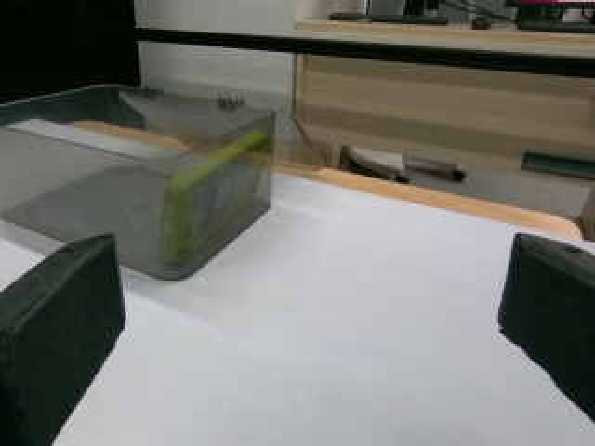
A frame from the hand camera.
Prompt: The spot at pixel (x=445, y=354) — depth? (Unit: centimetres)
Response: Around 25.4cm.

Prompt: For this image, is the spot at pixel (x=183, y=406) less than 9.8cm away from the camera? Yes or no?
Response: No.

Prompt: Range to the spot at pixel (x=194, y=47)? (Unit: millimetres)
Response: Around 1594mm.

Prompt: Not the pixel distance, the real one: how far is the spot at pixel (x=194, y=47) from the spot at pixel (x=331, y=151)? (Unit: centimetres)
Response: Around 80.6cm.

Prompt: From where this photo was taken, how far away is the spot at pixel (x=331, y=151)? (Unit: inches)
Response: Around 79.8in.

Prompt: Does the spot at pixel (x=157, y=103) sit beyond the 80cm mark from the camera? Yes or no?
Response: No.

